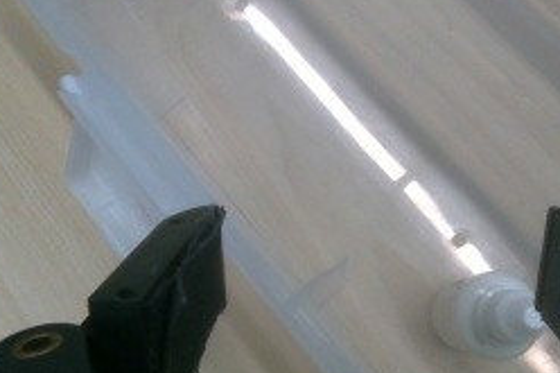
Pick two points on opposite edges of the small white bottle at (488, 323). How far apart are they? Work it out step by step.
True size ≈ 3.7 cm
Opposite edges: (488, 272), (488, 358)
Size in the image = 358 − 272 = 86 px
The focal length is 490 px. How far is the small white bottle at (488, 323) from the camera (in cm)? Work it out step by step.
Depth = focal length × true size / size in the image = 490 × 3.7 / 86 = 21.1 cm
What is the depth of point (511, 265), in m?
0.225
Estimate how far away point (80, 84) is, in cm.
14.0
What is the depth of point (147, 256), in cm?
7.9
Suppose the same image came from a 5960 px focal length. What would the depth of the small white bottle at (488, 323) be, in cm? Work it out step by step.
Depth = focal length × true size / size in the image = 5960 × 3.7 / 86 = 256.4 cm
